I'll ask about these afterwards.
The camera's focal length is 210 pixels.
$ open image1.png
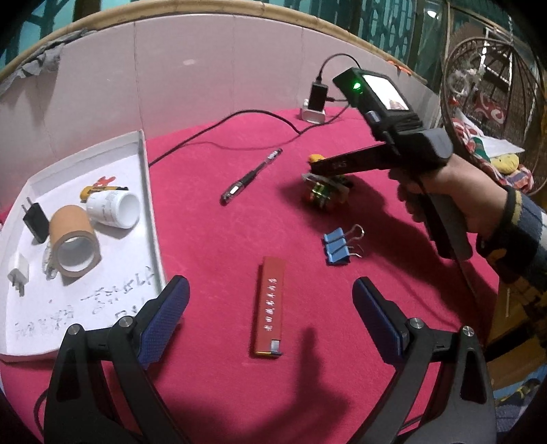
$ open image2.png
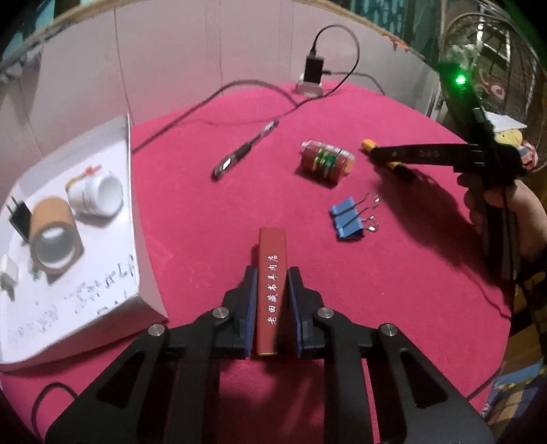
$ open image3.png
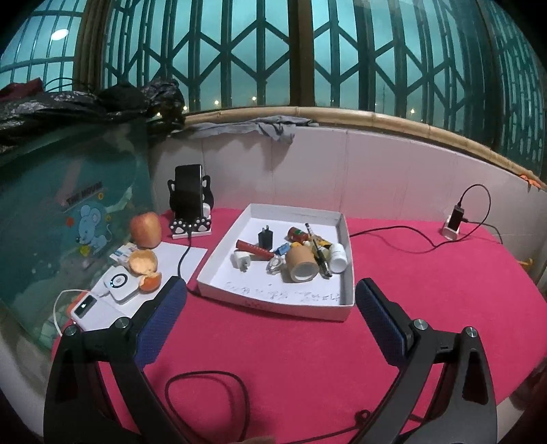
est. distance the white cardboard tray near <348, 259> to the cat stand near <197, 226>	0.348 metres
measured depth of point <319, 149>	0.519 metres
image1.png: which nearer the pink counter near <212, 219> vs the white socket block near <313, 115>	the pink counter
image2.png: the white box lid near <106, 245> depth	0.135 metres
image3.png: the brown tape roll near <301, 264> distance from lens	0.348 metres
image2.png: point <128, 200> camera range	0.170 metres
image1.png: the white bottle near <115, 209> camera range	0.152 metres
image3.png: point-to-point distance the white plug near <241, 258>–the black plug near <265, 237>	0.070 metres
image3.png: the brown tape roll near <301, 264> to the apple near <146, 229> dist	0.344 metres
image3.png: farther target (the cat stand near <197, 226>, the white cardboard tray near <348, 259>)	the cat stand
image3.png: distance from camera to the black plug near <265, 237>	0.432 metres
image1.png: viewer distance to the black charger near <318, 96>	0.404 metres
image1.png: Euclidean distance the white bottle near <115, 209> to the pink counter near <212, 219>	0.099 metres
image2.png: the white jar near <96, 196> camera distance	0.131 metres
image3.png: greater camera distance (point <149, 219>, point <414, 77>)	point <414, 77>
